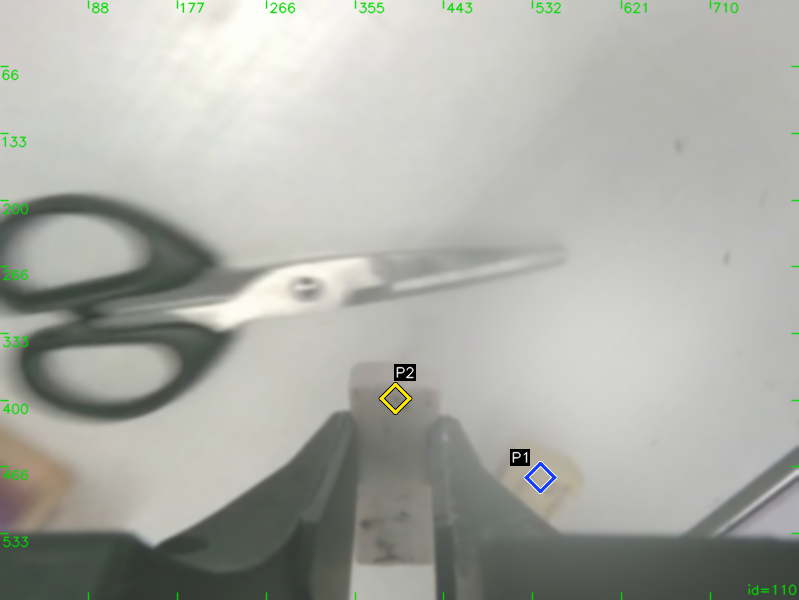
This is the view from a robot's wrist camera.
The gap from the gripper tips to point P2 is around 1.3 cm.
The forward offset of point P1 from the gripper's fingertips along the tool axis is 1.1 cm.
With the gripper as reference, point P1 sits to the right.
